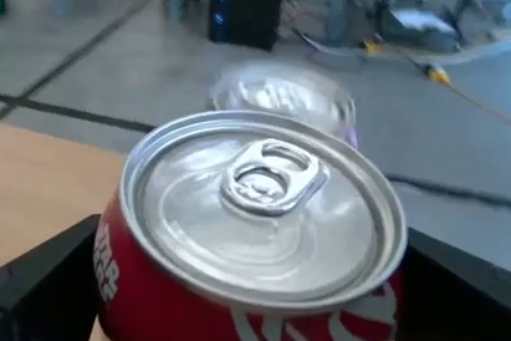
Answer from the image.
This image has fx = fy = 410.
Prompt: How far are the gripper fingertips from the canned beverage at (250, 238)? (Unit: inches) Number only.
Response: 1.3

